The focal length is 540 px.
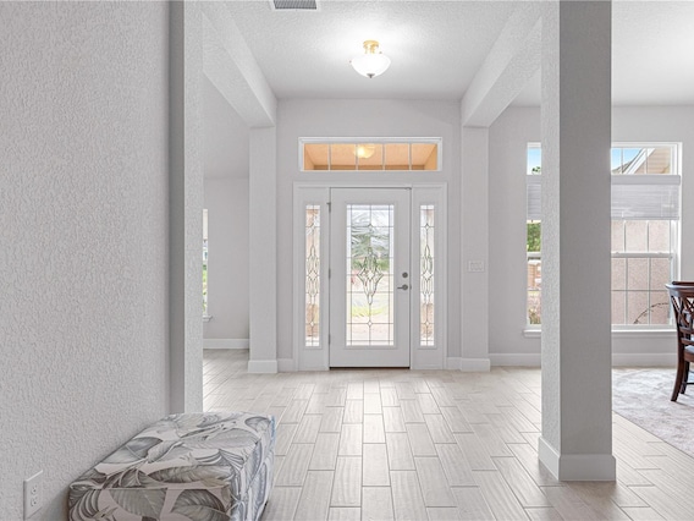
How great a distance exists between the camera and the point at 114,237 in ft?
7.10

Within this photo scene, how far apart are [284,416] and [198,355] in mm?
1353

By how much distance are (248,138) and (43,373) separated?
5.08m

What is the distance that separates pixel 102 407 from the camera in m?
2.06

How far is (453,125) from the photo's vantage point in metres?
5.77

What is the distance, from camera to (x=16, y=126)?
1.59m

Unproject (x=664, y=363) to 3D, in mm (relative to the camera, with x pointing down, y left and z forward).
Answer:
(1145, -3516, 5899)

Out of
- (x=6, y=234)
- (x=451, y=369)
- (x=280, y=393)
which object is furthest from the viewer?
(x=451, y=369)

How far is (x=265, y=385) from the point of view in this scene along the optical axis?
5.07 m

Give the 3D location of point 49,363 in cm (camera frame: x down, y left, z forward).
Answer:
(33, 94, 174)

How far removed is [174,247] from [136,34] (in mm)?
963

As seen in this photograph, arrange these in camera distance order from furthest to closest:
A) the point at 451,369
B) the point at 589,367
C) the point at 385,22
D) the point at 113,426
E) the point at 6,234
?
the point at 451,369
the point at 385,22
the point at 589,367
the point at 113,426
the point at 6,234

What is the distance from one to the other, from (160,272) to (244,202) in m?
5.07

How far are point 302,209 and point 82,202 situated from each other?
12.8ft

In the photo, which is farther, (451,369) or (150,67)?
(451,369)

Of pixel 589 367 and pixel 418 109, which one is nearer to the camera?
pixel 589 367

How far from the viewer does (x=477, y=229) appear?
18.7 ft

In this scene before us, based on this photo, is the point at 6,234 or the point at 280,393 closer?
the point at 6,234

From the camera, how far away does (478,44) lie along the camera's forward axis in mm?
4266

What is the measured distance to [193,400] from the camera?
281cm

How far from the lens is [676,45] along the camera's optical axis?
4273 mm

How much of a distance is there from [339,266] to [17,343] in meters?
4.28

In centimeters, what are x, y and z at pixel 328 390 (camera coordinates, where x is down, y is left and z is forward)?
(116, 17, 482)
